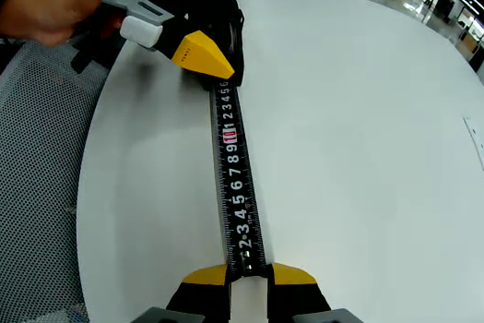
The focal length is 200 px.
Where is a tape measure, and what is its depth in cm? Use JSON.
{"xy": [242, 234], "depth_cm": 11.2}
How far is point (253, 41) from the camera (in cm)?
20.0
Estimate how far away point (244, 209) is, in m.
0.12
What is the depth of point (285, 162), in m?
0.15
